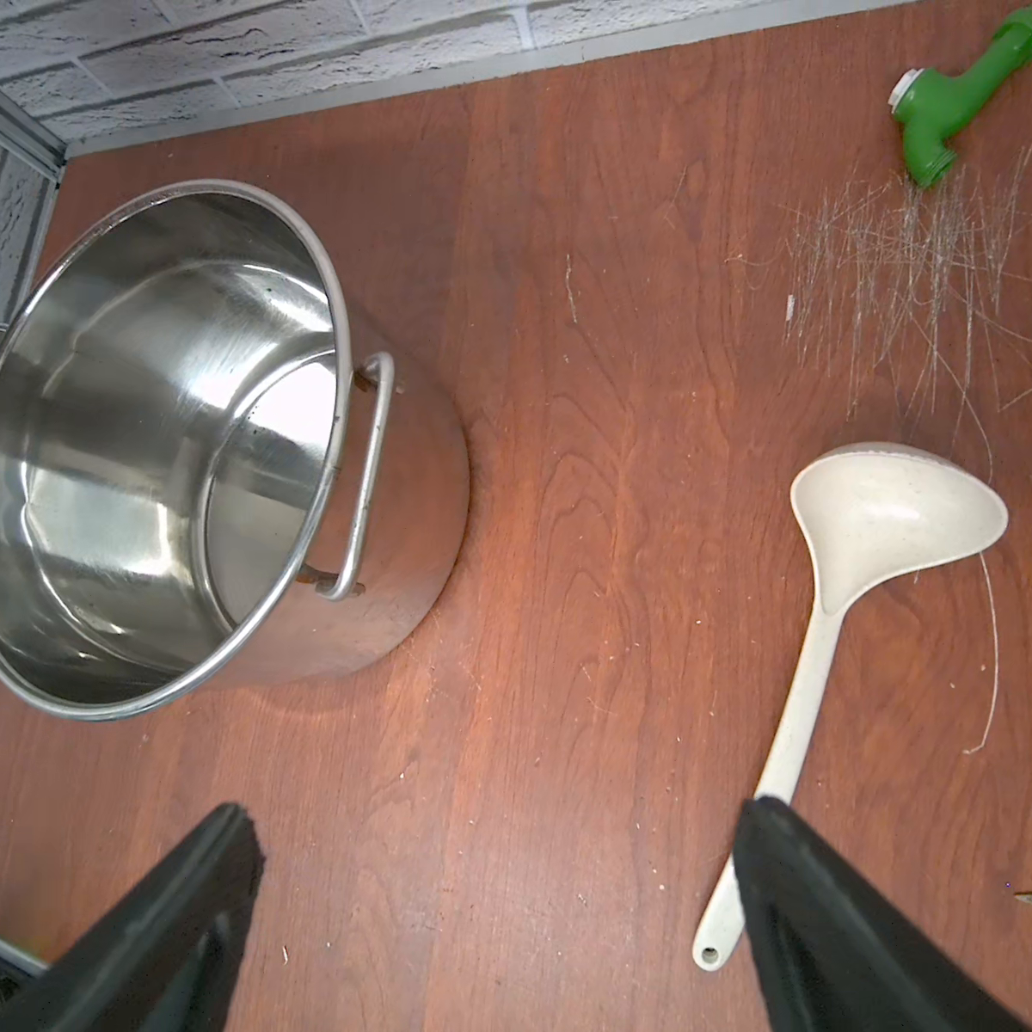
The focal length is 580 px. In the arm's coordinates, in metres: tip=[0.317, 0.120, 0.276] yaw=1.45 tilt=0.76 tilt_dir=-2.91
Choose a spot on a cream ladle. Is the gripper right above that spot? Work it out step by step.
Cream ladle: pixel (893, 513)
Where the gripper would land: (646, 709)
Gap right in the image ≈ 0.128 m
Gap up in the image ≈ 0.094 m
Image right, in the arm's axes = (cos(yaw), sin(yaw)) = (cos(1.45), sin(1.45)) = (0.121, 0.993)
Image up, in the arm's axes = (-sin(yaw), cos(yaw)) = (-0.993, 0.121)
Move = gap right × image right + gap up × image up = 0.128 × (0.121, 0.993) + 0.094 × (-0.993, 0.121) = (-0.078, 0.138) m
Target = tip + move = (0.317, 0.120) + (-0.078, 0.138) = (0.239, 0.258) m
Distance to move = √((-0.078)² + 0.138²) = 0.159 m
Lined up (within 0.02 m)? 0.159 ≥ 0.02, so no
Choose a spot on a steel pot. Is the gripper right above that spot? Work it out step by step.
Steel pot: pixel (170, 539)
Where the gripper would land: (646, 709)
Gap right in the image ≈ -0.357 m
Gap up in the image ≈ 0.110 m
Image right, in the arm's axes = (cos(yaw), sin(yaw)) = (cos(1.45), sin(1.45)) = (0.121, 0.993)
Image up, in the arm's axes = (-sin(yaw), cos(yaw)) = (-0.993, 0.121)
Move = gap right × image right + gap up × image up = -0.357 × (0.121, 0.993) + 0.110 × (-0.993, 0.121) = (-0.152, -0.341) m
Target = tip + move = (0.317, 0.120) + (-0.152, -0.341) = (0.165, -0.221) m
Distance to move = √((-0.152)² + (-0.341)²) = 0.373 m
Lined up (within 0.02 m)? 0.373 ≥ 0.02, so no
